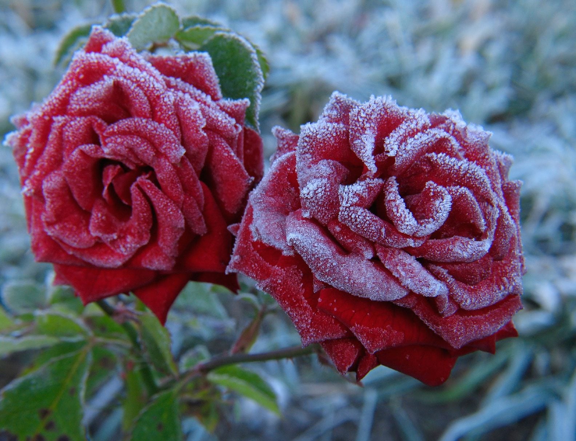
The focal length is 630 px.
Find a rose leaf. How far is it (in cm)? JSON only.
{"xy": [236, 70], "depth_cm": 16.4}
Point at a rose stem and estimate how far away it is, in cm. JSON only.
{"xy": [247, 359], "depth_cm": 18.4}
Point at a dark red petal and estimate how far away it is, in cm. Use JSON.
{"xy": [284, 284], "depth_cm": 13.3}
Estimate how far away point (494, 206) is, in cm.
13.6
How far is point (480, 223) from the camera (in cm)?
13.4
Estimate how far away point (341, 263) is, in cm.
12.7
